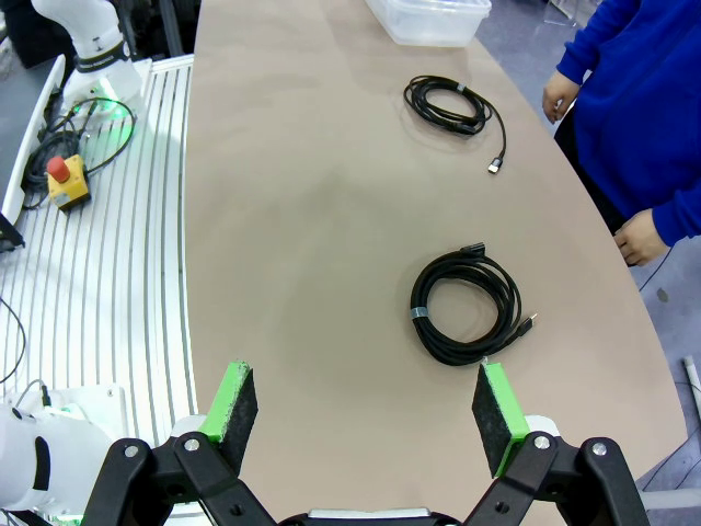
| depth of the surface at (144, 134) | 0.72 m |
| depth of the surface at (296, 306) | 0.42 m |
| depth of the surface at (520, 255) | 0.48 m |
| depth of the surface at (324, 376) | 0.39 m |
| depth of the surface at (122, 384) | 0.49 m |
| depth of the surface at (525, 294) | 0.45 m |
